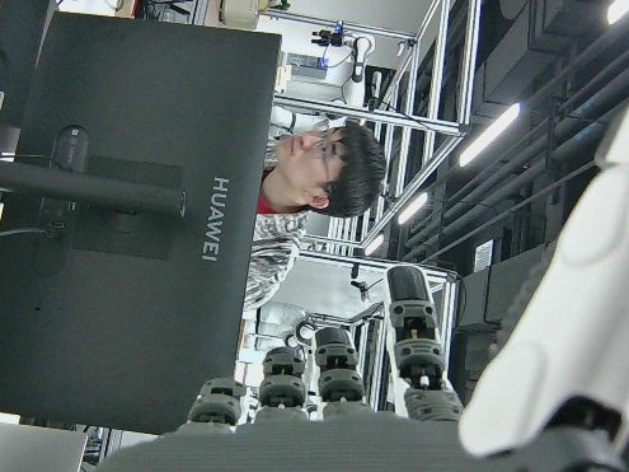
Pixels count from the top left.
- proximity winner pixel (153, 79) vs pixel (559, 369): pixel (559, 369)
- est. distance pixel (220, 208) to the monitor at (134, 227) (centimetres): 11
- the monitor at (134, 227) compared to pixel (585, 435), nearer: pixel (585, 435)
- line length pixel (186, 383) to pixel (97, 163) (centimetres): 30
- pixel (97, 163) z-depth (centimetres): 74
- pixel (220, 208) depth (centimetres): 73
